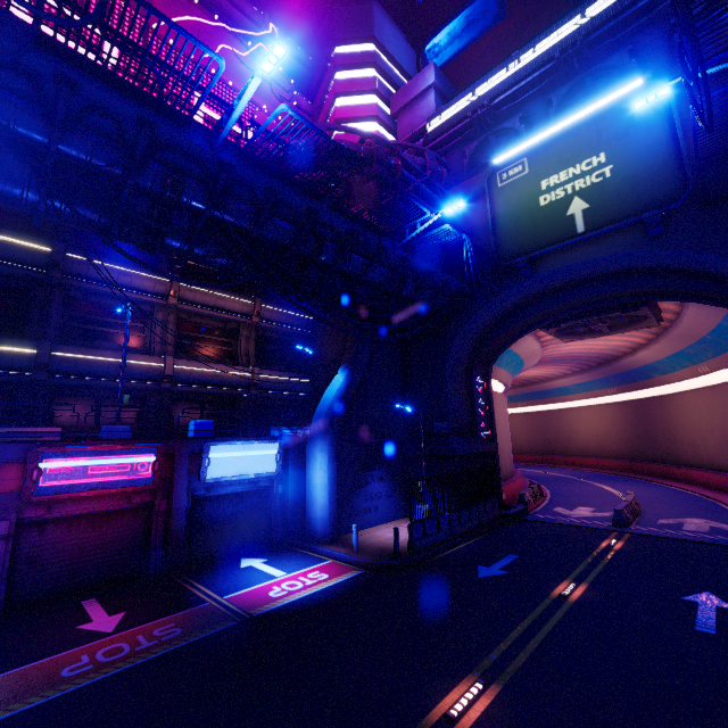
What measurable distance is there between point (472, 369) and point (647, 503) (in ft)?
47.7

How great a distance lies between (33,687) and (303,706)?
221 inches

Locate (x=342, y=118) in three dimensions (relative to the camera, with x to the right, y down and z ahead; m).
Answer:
(-1.64, -19.08, 28.33)

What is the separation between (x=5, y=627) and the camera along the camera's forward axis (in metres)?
9.80

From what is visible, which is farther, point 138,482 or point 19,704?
point 138,482

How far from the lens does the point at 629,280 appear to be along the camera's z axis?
56.3 feet

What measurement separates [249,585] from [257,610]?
79.1 inches

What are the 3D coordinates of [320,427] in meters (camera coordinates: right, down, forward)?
(-2.09, 3.02, 17.41)

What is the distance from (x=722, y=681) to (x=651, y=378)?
34485 mm

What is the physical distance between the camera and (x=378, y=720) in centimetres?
620

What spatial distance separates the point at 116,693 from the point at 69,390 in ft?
46.8

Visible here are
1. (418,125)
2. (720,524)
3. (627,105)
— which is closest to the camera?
(627,105)

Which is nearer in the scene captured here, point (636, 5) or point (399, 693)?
point (399, 693)

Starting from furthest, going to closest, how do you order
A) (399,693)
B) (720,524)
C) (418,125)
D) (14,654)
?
(418,125) → (720,524) → (14,654) → (399,693)

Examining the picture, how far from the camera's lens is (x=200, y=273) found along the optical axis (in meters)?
22.6

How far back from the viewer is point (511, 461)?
28.5m

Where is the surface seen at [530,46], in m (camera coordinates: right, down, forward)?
(9.18, -17.52, 20.06)

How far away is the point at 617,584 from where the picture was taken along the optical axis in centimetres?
1135

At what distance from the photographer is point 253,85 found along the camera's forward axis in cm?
842

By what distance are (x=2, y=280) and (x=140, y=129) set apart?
41.3ft

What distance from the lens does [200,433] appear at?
15672mm

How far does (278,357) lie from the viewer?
84.4 feet

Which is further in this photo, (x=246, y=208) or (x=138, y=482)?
(x=138, y=482)
